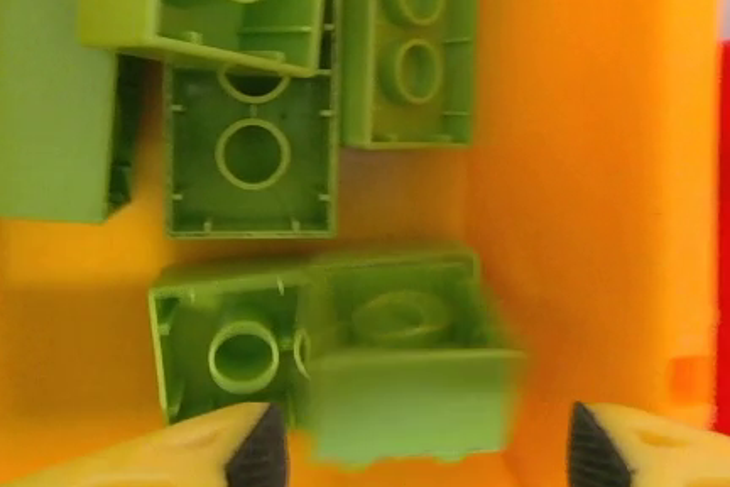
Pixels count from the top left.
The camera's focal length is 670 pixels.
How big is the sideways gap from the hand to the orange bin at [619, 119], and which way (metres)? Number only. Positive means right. 0.028
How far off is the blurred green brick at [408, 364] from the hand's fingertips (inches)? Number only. 0.8
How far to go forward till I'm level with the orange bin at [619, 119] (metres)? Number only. 0.024
